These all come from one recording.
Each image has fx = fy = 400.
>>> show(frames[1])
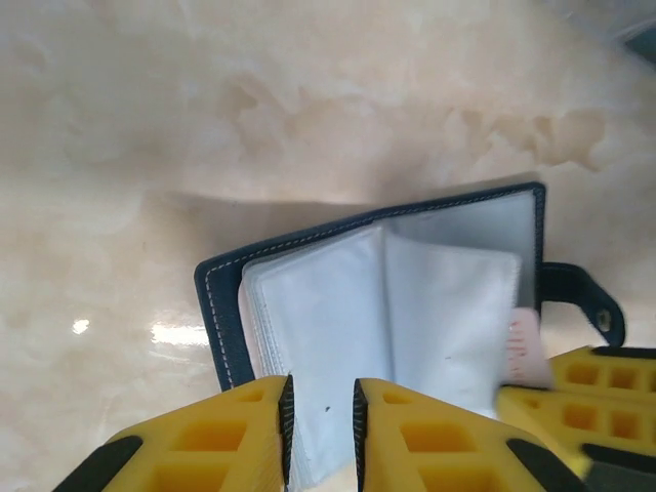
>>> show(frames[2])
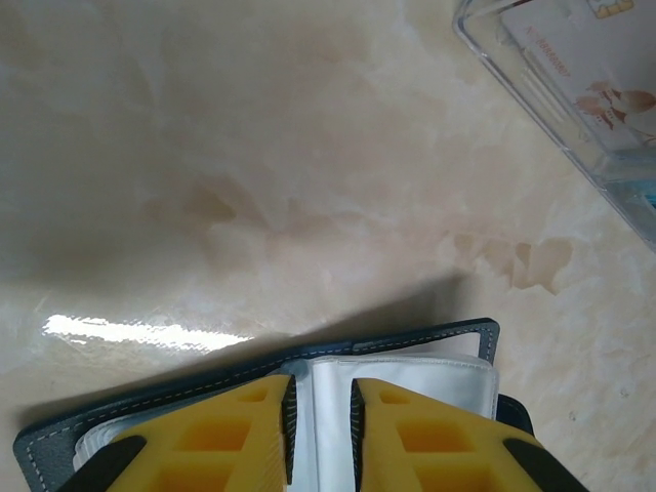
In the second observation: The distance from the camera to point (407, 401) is 3.0in.
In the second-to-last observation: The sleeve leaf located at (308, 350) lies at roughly 5.9in from the camera.
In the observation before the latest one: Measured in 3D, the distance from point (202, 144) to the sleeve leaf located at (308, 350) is 3.4in.
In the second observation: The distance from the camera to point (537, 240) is 6.9in.
